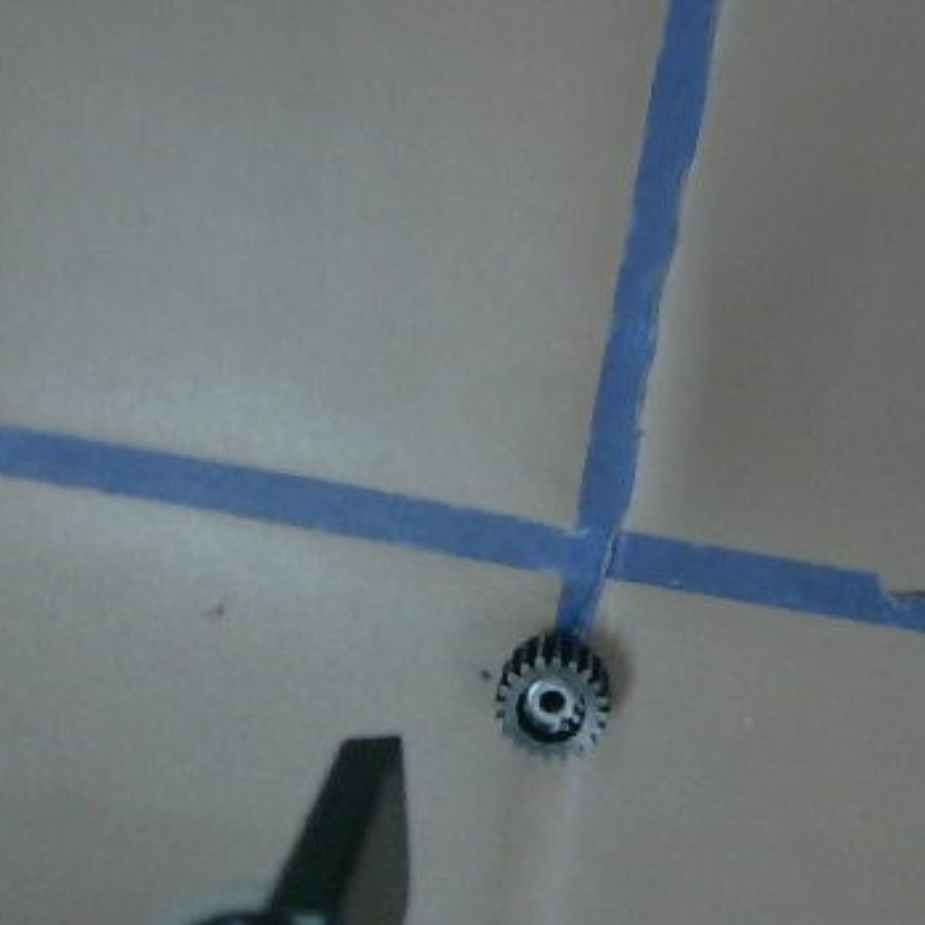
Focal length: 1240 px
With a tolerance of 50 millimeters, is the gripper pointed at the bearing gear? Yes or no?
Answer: Yes.
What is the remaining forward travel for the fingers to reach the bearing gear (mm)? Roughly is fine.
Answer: 73
